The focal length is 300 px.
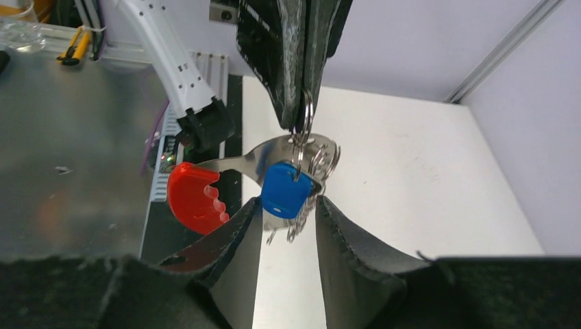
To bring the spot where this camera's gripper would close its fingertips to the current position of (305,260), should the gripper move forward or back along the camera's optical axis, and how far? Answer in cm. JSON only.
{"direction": "forward", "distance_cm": 38.5}

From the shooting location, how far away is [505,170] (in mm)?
778

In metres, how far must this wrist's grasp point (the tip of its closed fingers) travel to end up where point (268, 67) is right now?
0.070

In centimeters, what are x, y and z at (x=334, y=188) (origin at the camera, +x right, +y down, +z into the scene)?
(9.3, 4.5, 63.1)

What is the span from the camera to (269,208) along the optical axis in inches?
5.50

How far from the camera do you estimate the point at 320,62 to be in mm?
121

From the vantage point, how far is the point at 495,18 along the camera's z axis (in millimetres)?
718

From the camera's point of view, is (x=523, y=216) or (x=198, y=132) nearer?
(x=198, y=132)

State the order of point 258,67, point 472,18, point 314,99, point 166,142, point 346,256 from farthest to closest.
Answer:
point 472,18 > point 166,142 > point 258,67 > point 314,99 > point 346,256

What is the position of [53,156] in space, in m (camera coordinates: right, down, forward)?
(-0.422, -0.018, 0.519)

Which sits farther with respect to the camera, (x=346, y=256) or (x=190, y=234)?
(x=190, y=234)

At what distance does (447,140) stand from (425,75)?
7.96 inches

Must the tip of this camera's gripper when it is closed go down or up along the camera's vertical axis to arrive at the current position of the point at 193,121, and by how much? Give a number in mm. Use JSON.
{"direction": "up", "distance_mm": 91}

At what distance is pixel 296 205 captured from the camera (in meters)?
0.136

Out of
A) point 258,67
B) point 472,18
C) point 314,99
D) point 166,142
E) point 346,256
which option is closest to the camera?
point 346,256

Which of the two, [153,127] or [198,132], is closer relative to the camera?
[198,132]

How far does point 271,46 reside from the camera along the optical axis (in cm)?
15.3

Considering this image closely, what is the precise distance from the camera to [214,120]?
496mm

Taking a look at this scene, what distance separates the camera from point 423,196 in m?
0.679

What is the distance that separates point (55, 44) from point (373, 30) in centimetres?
72.5

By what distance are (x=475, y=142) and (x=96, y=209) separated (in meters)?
0.922

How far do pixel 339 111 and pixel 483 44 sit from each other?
16.98 inches

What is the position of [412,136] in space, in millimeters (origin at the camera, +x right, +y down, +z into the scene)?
(317, -79, 773)

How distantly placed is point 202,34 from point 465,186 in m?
0.743

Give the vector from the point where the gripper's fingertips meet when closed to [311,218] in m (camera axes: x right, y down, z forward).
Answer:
(0.041, 0.083, 0.432)

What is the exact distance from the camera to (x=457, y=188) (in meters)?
0.718

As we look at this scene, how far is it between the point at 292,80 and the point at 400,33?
732 millimetres
